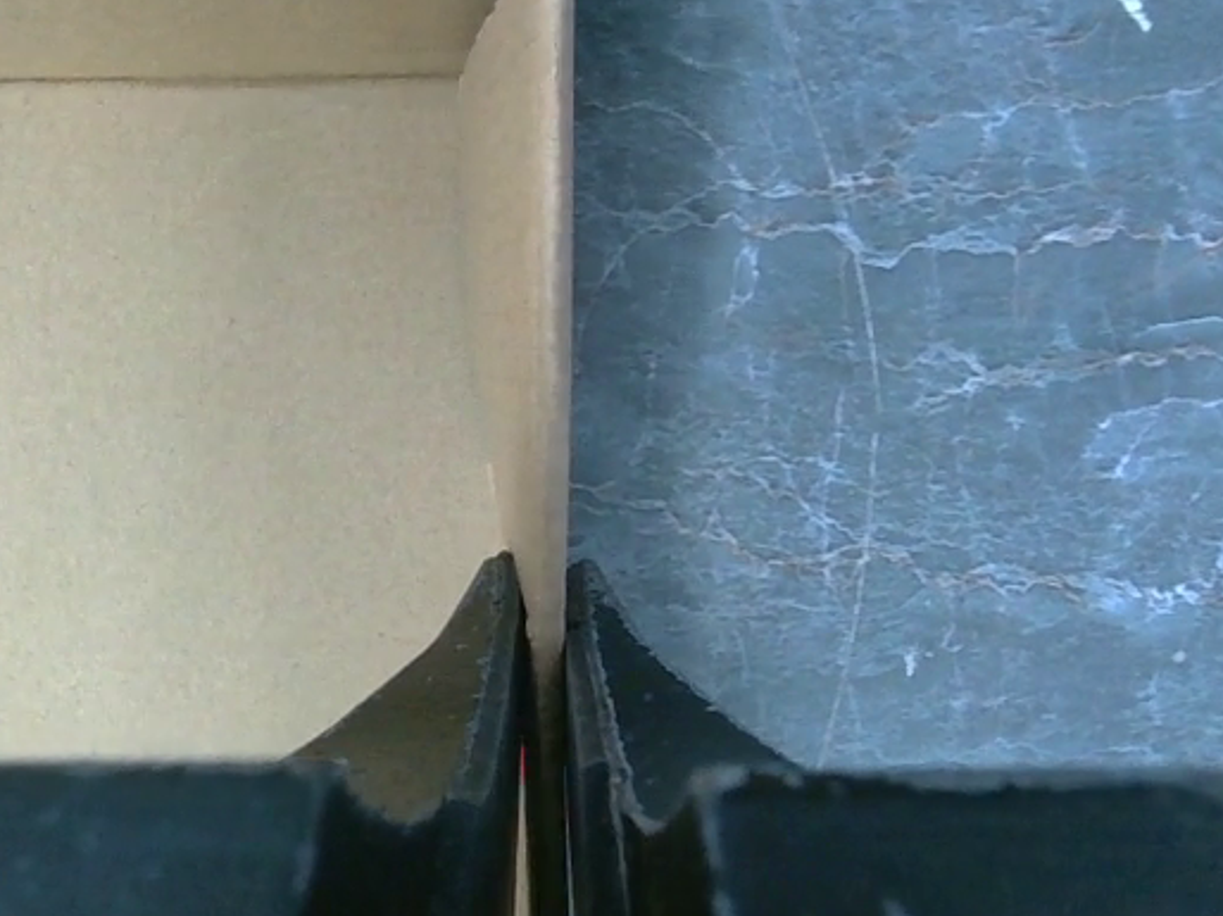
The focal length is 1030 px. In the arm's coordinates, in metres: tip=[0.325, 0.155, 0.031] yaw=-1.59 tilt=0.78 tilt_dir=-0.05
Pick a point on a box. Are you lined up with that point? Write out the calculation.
Box: at (58, 177)
Going straight down, the gripper lands at: (539, 551)
Offset right in the picture ≈ -0.075 m
Offset up in the picture ≈ 0.060 m
Picture right, in the arm's axes = (cos(yaw), sin(yaw)) = (cos(-1.59), sin(-1.59)) = (-0.019, -1.000)
Picture up, in the arm's axes = (-sin(yaw), cos(yaw)) = (1.000, -0.019)
Move = offset right × picture right + offset up × picture up = -0.075 × (-0.019, -1.000) + 0.060 × (1.000, -0.019) = (0.061, 0.074) m
Goal = tip + move = (0.325, 0.155) + (0.061, 0.074) = (0.386, 0.229) m
Length of the move = √(0.061² + 0.074²) = 0.096 m
Lined up (within 0.02 m)? 0.096 ≥ 0.02, so no
